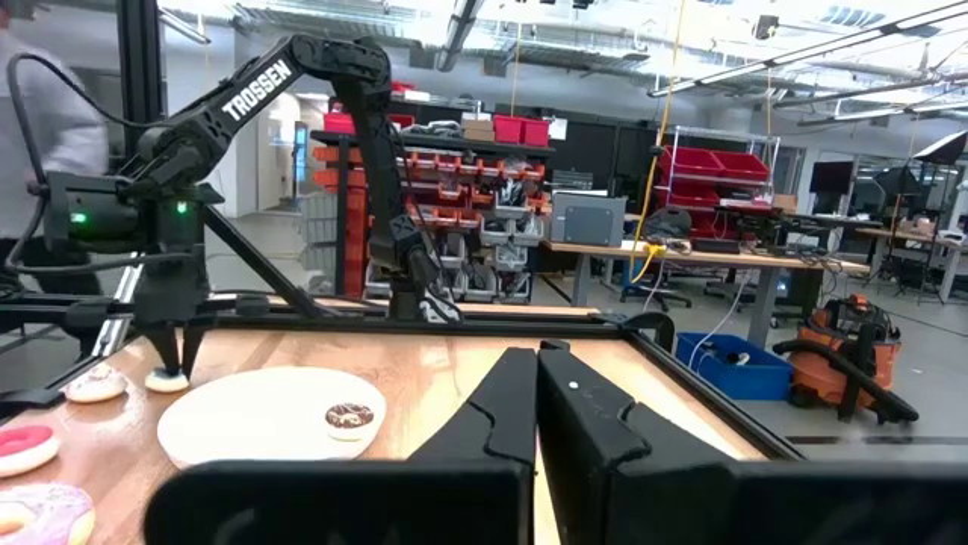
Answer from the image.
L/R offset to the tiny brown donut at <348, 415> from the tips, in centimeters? 14.3 centimeters left
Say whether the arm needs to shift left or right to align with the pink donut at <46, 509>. Left
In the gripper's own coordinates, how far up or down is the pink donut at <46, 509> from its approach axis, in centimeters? 18.9 centimeters down
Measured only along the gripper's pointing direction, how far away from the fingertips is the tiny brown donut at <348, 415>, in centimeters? Around 29.6 centimeters
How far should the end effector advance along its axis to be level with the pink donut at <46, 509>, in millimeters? Around 138 millimeters
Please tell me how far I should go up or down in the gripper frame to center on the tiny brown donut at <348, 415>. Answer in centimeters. 23.5 centimeters down
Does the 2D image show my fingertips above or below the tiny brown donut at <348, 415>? Above
